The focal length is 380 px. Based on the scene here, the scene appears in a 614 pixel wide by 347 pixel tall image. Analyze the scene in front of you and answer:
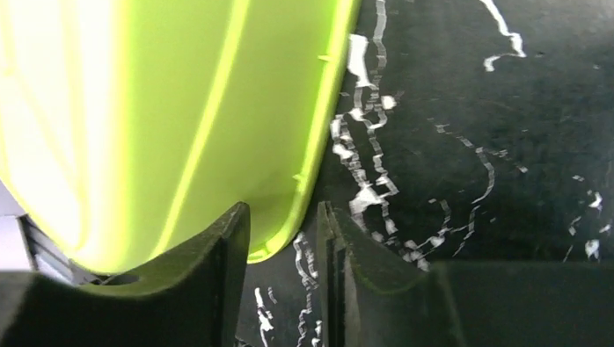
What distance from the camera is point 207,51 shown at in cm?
11.2

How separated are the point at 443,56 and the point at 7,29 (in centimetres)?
15.9

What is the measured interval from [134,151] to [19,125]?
83mm

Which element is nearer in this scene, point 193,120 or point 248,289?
point 193,120

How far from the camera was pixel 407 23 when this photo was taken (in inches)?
4.78

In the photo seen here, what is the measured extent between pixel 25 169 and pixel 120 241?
0.254ft

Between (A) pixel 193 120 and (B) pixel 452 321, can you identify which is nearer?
(B) pixel 452 321

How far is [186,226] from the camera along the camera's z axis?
14.2 cm

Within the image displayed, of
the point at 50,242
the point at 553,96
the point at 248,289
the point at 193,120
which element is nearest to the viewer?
the point at 553,96

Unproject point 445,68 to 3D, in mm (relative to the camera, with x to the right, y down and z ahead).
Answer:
(43, -33, 117)

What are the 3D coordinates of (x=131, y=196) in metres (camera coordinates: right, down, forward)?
(-0.058, 0.008, 0.125)

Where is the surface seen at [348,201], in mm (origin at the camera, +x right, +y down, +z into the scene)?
(17, 11, 156)

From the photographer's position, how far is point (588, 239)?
4.11 inches

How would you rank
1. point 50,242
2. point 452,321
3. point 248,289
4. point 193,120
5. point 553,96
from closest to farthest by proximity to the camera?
point 452,321, point 553,96, point 193,120, point 248,289, point 50,242

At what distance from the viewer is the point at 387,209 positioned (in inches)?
5.72

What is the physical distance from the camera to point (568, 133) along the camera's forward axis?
10.1 centimetres

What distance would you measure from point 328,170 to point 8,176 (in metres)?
0.171

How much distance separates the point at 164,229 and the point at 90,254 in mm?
32

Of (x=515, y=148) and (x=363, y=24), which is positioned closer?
(x=515, y=148)

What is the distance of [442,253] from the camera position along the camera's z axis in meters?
0.135

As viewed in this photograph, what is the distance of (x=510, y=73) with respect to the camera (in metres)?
0.106

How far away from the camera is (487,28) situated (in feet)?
0.351
